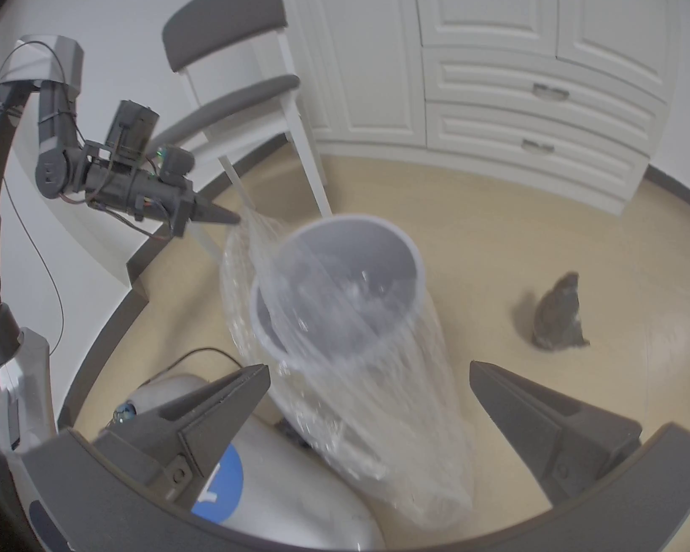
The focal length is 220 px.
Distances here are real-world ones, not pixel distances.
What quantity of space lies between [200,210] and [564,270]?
2.520ft

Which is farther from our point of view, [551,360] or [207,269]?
[207,269]

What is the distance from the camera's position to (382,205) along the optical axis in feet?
2.305

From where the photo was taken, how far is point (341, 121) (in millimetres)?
829

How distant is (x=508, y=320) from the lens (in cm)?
39.2

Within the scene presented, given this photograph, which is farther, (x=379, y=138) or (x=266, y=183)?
(x=266, y=183)

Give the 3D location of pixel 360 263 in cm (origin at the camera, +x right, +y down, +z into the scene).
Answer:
(2.7, -2.2, 38.1)

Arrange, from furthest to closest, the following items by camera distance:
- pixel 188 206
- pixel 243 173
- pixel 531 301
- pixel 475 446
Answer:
pixel 243 173
pixel 531 301
pixel 475 446
pixel 188 206

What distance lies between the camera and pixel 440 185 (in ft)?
2.289

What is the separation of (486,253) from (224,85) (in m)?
1.427

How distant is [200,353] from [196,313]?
0.146 m

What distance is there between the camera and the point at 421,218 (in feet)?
2.054

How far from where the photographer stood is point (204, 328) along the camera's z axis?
58.2 centimetres

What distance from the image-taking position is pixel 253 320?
0.820ft

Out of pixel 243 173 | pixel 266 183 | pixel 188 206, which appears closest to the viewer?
pixel 188 206

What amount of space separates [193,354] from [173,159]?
20.98 inches

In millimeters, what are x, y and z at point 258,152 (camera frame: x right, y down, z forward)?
(-550, -747, 1188)

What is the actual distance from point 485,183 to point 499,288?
0.454 meters

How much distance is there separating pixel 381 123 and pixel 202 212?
791 mm

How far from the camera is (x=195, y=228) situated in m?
0.489

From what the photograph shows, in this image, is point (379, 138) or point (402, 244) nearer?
point (402, 244)

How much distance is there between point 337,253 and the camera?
37.6cm

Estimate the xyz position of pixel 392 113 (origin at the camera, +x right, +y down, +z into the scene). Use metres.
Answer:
(0.169, -0.610, 0.686)
